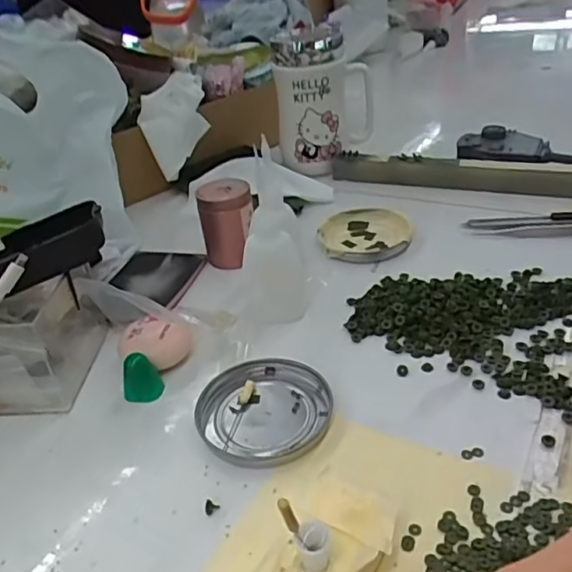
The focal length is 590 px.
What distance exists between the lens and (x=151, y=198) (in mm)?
646

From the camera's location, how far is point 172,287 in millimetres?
479

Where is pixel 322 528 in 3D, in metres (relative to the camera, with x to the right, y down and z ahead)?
(0.014, 0.096, 0.232)

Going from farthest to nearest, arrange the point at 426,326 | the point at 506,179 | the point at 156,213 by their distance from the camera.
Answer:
the point at 156,213
the point at 506,179
the point at 426,326

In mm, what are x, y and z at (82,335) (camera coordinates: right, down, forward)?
(-149, 36, 432)

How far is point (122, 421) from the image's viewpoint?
1.195ft

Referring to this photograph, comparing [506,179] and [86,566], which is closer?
[86,566]

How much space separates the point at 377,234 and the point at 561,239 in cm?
15.2

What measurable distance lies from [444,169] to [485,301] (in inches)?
8.15

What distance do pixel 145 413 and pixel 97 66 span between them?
0.312 meters

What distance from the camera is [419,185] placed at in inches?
23.37

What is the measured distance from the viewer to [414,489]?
297 mm

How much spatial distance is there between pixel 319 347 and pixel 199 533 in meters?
0.149

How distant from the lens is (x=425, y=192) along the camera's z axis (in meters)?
0.584

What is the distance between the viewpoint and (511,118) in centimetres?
120.9

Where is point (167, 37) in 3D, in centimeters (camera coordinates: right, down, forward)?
(-22.9, -47.8, 113.6)

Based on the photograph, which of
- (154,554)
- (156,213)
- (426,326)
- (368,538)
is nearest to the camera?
(368,538)

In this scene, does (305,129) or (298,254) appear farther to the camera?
(305,129)

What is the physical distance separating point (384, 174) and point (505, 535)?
1.318 feet

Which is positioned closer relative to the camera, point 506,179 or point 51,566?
point 51,566

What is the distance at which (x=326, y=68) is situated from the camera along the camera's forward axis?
57.5 centimetres

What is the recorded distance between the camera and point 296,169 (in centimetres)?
63.8

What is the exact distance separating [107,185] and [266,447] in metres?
0.311
